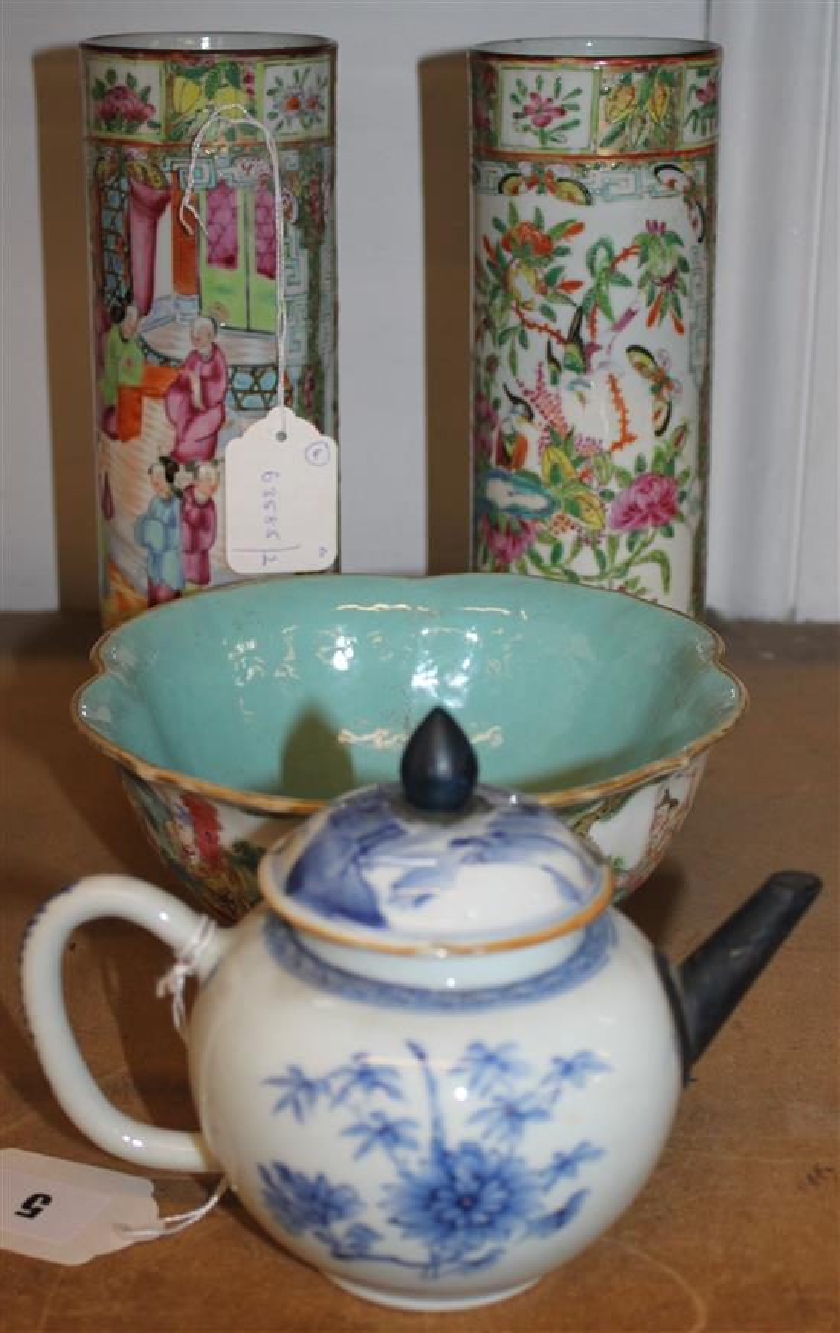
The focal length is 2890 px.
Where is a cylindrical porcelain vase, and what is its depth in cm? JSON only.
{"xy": [202, 280], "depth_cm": 103.2}
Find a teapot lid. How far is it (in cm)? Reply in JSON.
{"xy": [434, 861], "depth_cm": 70.1}
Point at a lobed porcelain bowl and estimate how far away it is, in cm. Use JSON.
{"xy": [371, 679], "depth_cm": 96.8}
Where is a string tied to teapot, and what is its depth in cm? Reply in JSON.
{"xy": [179, 1023], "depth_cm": 76.3}
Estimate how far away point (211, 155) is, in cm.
101.8
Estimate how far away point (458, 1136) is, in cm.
70.1
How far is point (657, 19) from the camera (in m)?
1.220
